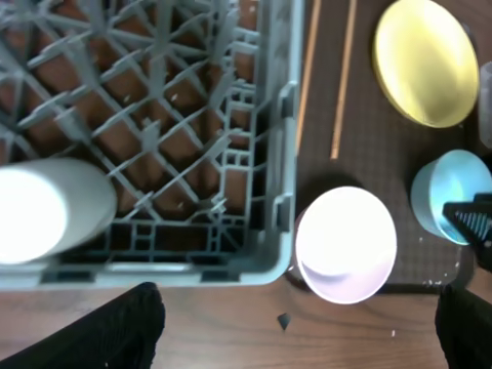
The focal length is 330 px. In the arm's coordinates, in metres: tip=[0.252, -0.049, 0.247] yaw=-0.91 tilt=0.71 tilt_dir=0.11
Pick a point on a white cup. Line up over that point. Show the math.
White cup: pixel (22, 209)
Where the gripper would land: (188, 251)
Error right in the picture ≈ -0.106 m
Error up in the picture ≈ 0.030 m
Picture right, in the arm's axes = (cos(yaw), sin(yaw)) = (cos(-0.91), sin(-0.91)) = (0.614, -0.790)
Picture up, in the arm's axes = (-sin(yaw), cos(yaw)) = (0.790, 0.614)
Move = error right * picture right + error up * picture up = -0.106 * (0.614, -0.790) + 0.030 * (0.790, 0.614) = (-0.041, 0.102) m
Goal = tip + move = (0.252, -0.049) + (-0.041, 0.102) = (0.211, 0.053) m
Length of the move = sqrt((-0.041)^2 + 0.102^2) = 0.110 m
Lined up before moving (within 0.02 m)? 0.110 >= 0.02, so no
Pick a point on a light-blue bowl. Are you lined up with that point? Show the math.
Light-blue bowl: pixel (456, 192)
Where the gripper would land: (188, 251)
Error right in the picture ≈ 0.316 m
Error up in the picture ≈ 0.068 m
Picture right, in the arm's axes = (cos(yaw), sin(yaw)) = (cos(-0.91), sin(-0.91)) = (0.614, -0.790)
Picture up, in the arm's axes = (-sin(yaw), cos(yaw)) = (0.790, 0.614)
Move = error right * picture right + error up * picture up = 0.316 * (0.614, -0.790) + 0.068 * (0.790, 0.614) = (0.248, -0.208) m
Goal = tip + move = (0.252, -0.049) + (0.248, -0.208) = (0.500, -0.257) m
Length of the move = sqrt(0.248^2 + (-0.208)^2) = 0.324 m
Lined up (within 0.02 m)? 0.324 >= 0.02, so no
